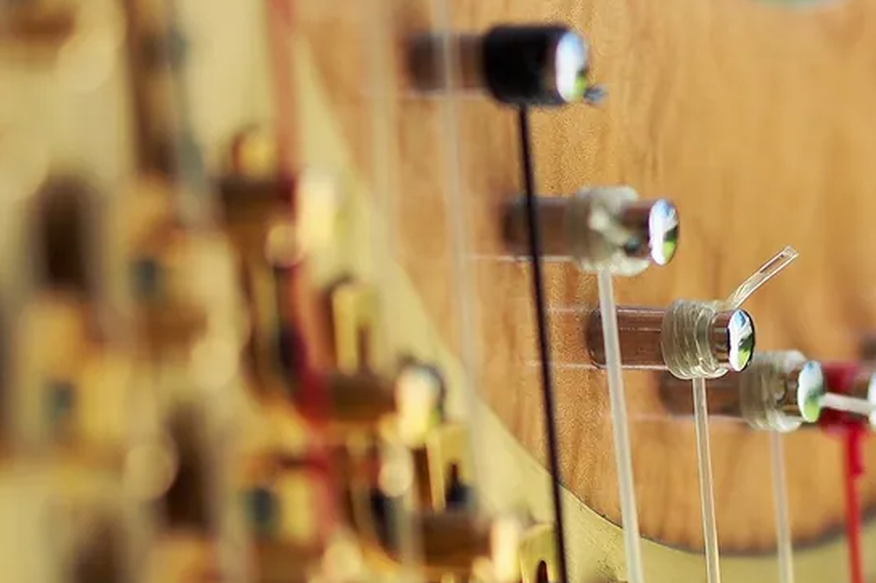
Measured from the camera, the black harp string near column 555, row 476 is 18.7 inches away.
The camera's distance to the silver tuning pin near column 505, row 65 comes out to 18.2 inches.
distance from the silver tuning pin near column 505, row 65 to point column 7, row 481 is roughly 4.2 inches
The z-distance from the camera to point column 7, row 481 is 15.1 inches.
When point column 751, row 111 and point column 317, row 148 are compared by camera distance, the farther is point column 751, row 111.
